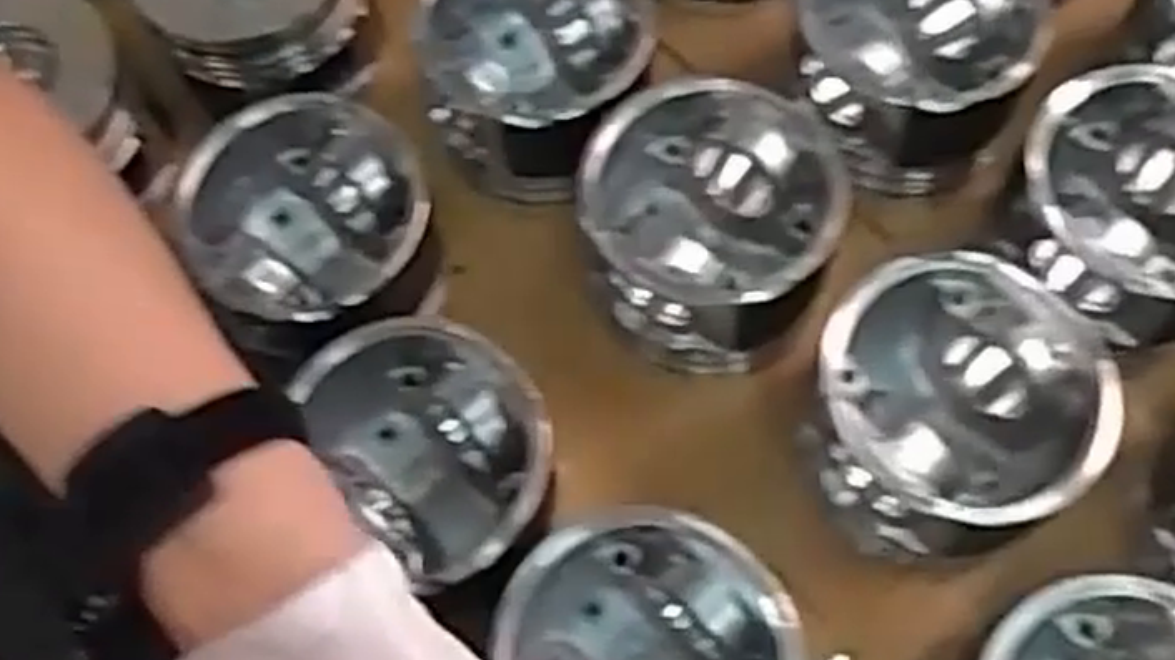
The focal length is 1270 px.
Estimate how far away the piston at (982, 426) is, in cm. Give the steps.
Edge pixels: (812, 406), (1124, 406)
Physical span ≈ 13.4 cm
Span in the image = 1124 - 812 = 312 px
Distance = focal length * physical span / span in the image = 1270 * 13.4 / 312 = 54.5 cm
